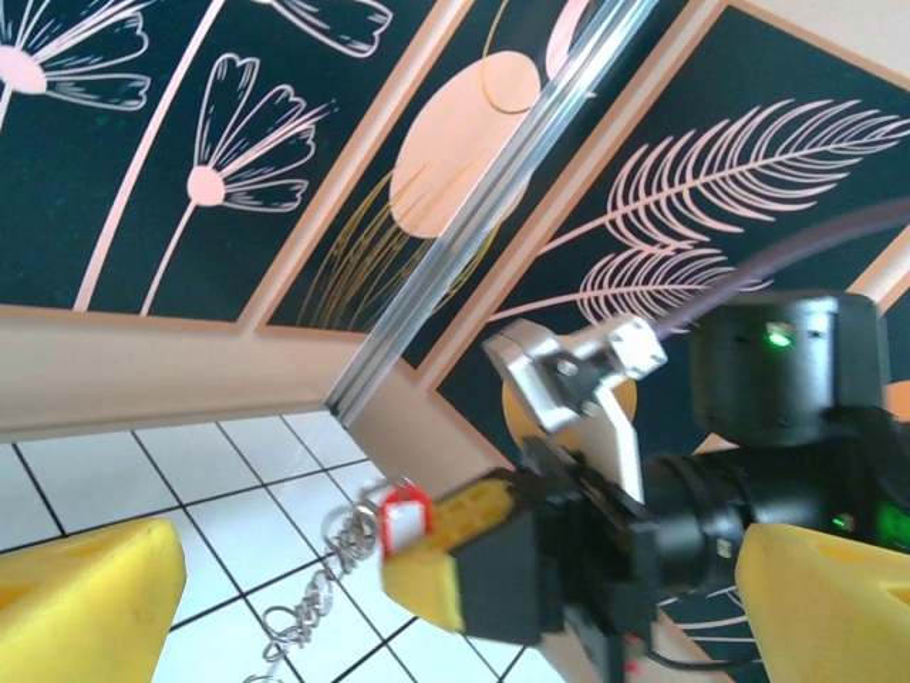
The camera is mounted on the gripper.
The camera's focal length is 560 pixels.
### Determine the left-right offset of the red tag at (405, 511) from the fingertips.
21 mm to the left

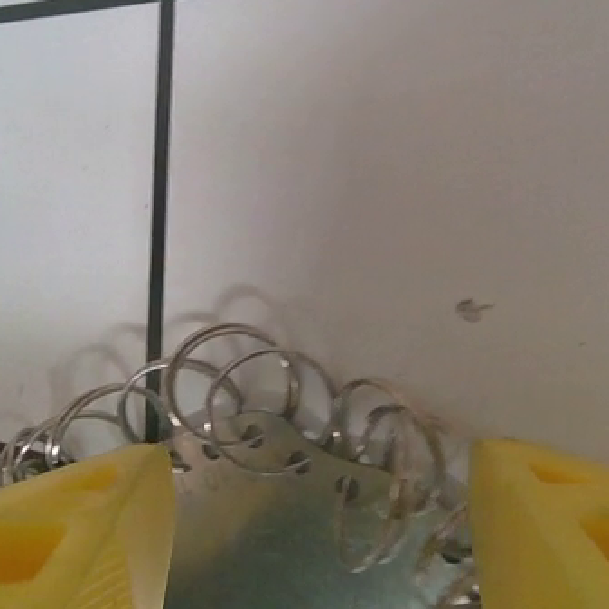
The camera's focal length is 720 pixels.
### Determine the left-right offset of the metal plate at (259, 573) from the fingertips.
10 mm to the left

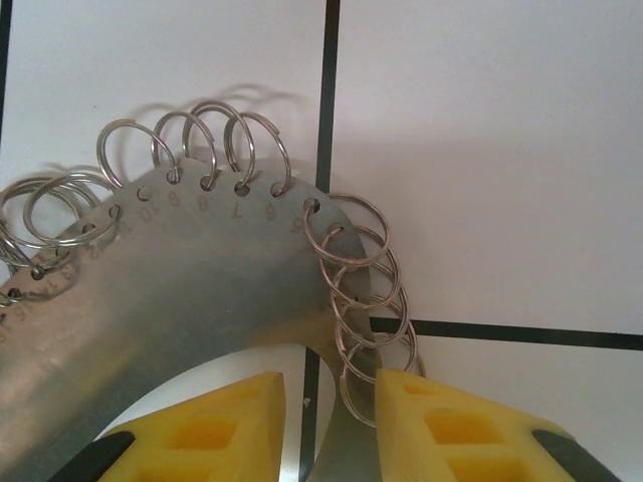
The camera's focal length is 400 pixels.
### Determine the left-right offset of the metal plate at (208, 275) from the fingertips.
33 mm to the left

